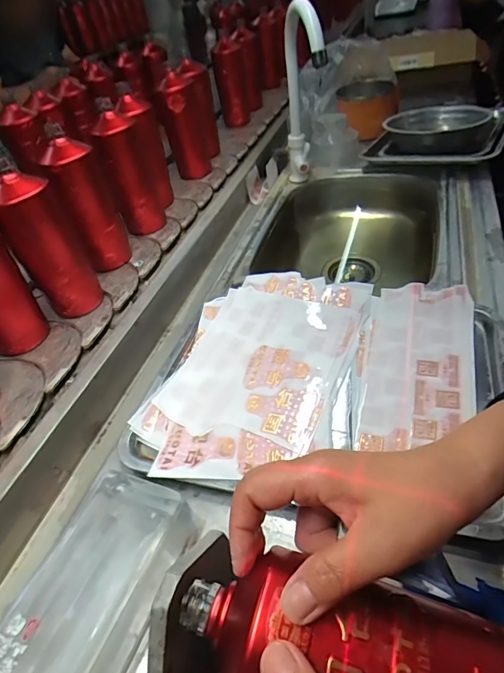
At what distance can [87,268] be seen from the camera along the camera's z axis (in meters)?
0.612

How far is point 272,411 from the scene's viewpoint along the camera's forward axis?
1.504 feet

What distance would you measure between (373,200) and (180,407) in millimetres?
649

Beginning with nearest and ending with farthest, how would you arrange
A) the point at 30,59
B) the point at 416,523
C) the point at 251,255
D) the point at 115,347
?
the point at 416,523
the point at 115,347
the point at 251,255
the point at 30,59

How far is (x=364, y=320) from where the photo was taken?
1.742 ft

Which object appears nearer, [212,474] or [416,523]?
[416,523]

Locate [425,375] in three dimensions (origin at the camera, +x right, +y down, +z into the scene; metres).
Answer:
(0.189, 0.042, 0.454)

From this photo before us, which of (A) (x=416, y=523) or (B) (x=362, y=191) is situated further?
(B) (x=362, y=191)

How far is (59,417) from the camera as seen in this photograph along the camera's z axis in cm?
46.8

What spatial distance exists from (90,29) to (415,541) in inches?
89.50

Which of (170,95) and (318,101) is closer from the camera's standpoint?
(170,95)

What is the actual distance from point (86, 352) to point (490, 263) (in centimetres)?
56.0

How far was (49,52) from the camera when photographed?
153.2 centimetres

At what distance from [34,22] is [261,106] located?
944 mm

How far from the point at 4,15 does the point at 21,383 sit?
4.958ft

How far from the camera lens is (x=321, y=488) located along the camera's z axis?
219 millimetres

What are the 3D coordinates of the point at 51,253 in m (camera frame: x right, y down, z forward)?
(-0.261, -0.108, 0.556)

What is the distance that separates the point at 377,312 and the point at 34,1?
5.467 feet

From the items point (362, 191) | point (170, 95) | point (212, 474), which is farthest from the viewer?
point (362, 191)

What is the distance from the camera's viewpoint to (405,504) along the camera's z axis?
20.2 centimetres

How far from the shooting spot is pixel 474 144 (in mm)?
821

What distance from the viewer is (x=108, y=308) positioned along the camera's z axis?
0.607 m

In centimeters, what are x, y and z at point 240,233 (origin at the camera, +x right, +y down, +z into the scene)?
(-2.2, -20.3, 83.1)
